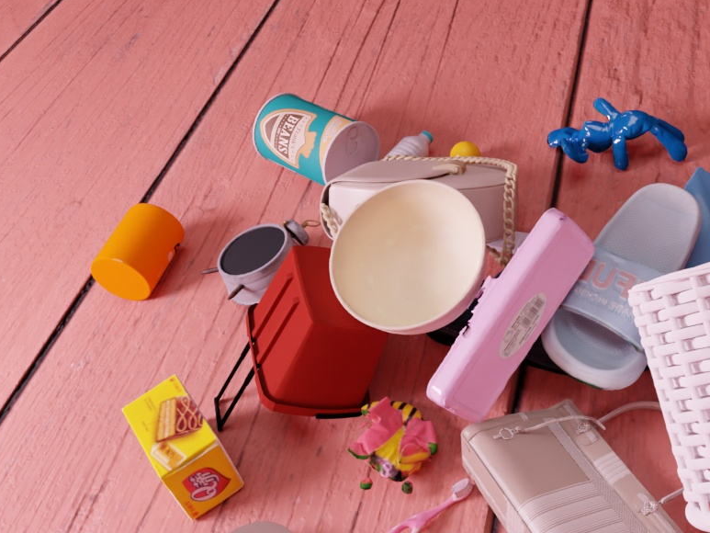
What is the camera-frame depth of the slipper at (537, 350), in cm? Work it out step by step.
Opposite edges: (436, 330), (647, 278)
True span across the view: about 22.3 cm
Apparent span = sqrt((647 - 436)^2 + (330 - 278)^2) = 217 px
Focal length: about 840 px
Depth = focal length * true span / apparent span = 840 * 22.3 / 217 = 86.3 cm
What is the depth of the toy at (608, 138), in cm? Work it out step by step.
Opposite edges: (547, 138), (686, 155)
True span across the view: about 17.3 cm
Apparent span = sqrt((686 - 547)^2 + (155 - 138)^2) = 140 px
Depth = focal length * true span / apparent span = 840 * 17.3 / 140 = 103.8 cm
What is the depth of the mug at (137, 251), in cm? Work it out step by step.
Opposite edges: (167, 210), (111, 294)
True span across the view: about 12.7 cm
Apparent span = sqrt((167 - 111)^2 + (294 - 210)^2) = 101 px
Depth = focal length * true span / apparent span = 840 * 12.7 / 101 = 105.6 cm
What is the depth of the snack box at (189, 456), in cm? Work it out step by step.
Opposite edges: (145, 392), (219, 504)
True span across the view: about 13.0 cm
Apparent span = sqrt((219 - 145)^2 + (504 - 392)^2) = 134 px
Depth = focal length * true span / apparent span = 840 * 13.0 / 134 = 81.5 cm
